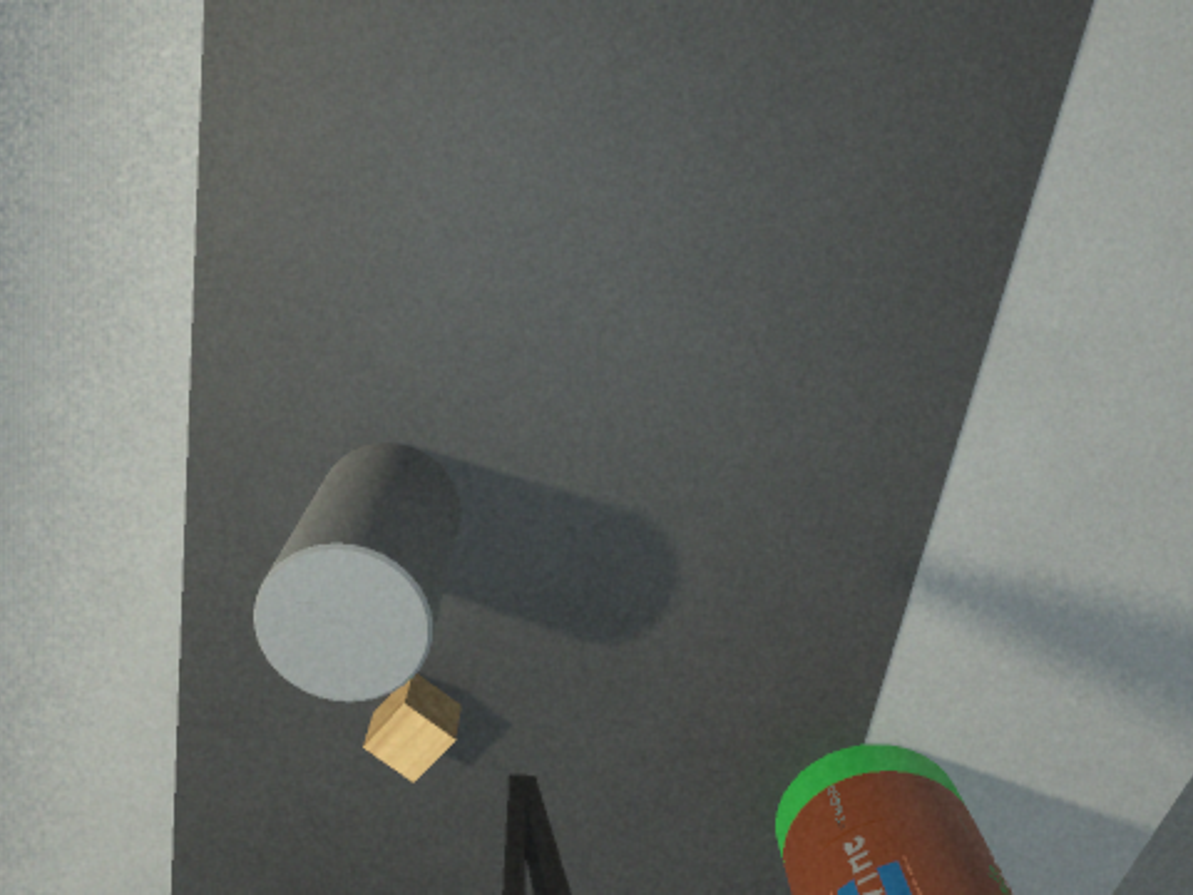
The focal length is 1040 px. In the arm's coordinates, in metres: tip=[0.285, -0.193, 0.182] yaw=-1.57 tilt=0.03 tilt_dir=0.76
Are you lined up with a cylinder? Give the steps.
Cylinder: at (361, 575)
Going straight down, the gripper lands at: (416, 396)
Error right in the picture: about -0.004 m
Error up in the picture: about -0.024 m
Picture right, in the arm's axes = (cos(yaw), sin(yaw)) = (cos(-1.57), sin(-1.57)) = (0.001, -1.000)
Picture up, in the arm's axes = (-sin(yaw), cos(yaw)) = (1.000, 0.001)
Move = error right * picture right + error up * picture up = -0.004 * (0.001, -1.000) + (-0.024) * (1.000, 0.001) = (-0.024, 0.004) m
Goal = tip + move = (0.285, -0.193) + (-0.024, 0.004) = (0.261, -0.189) m
Length of the move = sqrt((-0.024)^2 + 0.004^2) = 0.024 m
Lined up (within 0.02 m)? 0.024 >= 0.02, so no
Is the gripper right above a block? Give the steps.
Block: at (413, 727)
Going straight down, the gripper lands at: (416, 396)
Error right in the picture: about -0.002 m
Error up in the picture: about -0.109 m
Picture right, in the arm's axes = (cos(yaw), sin(yaw)) = (cos(-1.57), sin(-1.57)) = (0.001, -1.000)
Picture up, in the arm's axes = (-sin(yaw), cos(yaw)) = (1.000, 0.001)
Move = error right * picture right + error up * picture up = -0.002 * (0.001, -1.000) + (-0.109) * (1.000, 0.001) = (-0.109, 0.002) m
Goal = tip + move = (0.285, -0.193) + (-0.109, 0.002) = (0.176, -0.191) m
Length of the move = sqrt((-0.109)^2 + 0.002^2) = 0.109 m
Lined up (within 0.02 m)? 0.109 >= 0.02, so no
